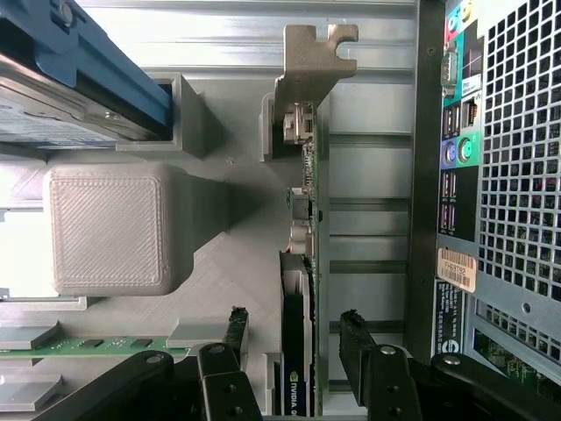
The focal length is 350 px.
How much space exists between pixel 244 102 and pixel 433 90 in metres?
0.110

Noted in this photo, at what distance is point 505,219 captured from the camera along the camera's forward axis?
0.143 metres

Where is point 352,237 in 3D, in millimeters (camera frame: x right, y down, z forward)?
(46, 14, 219)

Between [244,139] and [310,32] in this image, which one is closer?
[310,32]

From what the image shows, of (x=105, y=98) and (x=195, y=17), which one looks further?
(x=195, y=17)

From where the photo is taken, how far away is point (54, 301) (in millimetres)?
201

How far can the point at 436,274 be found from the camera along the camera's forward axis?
0.202 meters

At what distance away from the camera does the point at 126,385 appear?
0.082 m

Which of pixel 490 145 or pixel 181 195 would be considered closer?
pixel 181 195

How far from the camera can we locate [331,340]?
0.222m

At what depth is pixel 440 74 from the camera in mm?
194

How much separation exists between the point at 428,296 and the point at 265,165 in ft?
0.414

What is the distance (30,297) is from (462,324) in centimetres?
25.6

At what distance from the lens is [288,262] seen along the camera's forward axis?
0.148 meters

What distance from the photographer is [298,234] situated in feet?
0.469

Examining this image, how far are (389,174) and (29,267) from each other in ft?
0.722

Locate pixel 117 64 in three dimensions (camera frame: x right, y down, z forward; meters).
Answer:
(-0.054, -0.050, 0.114)
